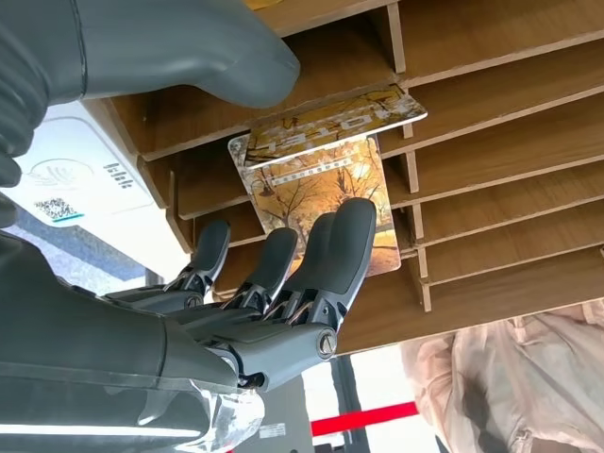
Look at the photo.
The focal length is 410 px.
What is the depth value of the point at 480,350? 74.4 centimetres
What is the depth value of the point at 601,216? 19.2 centimetres
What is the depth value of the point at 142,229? 29.9 centimetres
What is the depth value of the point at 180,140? 14.6 centimetres
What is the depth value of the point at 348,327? 21.5 centimetres
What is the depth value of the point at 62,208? 25.2 centimetres
